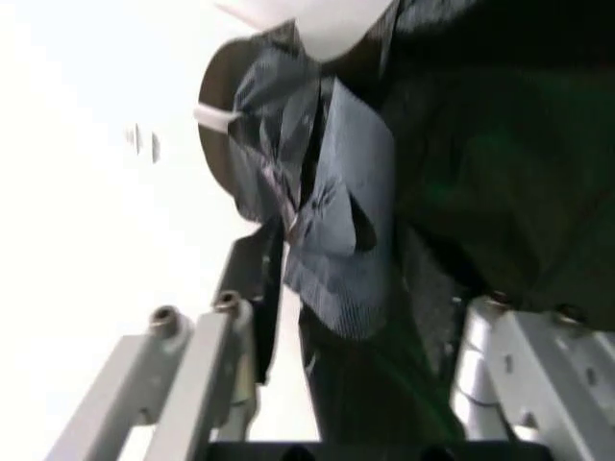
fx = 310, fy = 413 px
1. What is the distance between the camera and point (175, 90)?
The depth is 19.2 centimetres.
2. Where along the depth axis is point (58, 67), counting from the camera?
Close to 20.8 centimetres.
3. Report the depth value at point (157, 62).
Looks like 18.8 centimetres.
4. Which of these two is further from the camera: point (83, 37), point (174, 272)?
Point (174, 272), I'd say.
5. Check: point (104, 295) nearer than 40 centimetres to camera? (yes/no)
Yes.
6. How far off is point (76, 250) from whoever took this picture?
The camera is 28.1 centimetres from point (76, 250).
7. how far away is point (58, 67) from point (83, 37)
Estimated: 3.1 centimetres.
8. Not the pixel distance, the real one: how far is point (76, 250) from point (157, 62)?
They're about 17.4 centimetres apart.
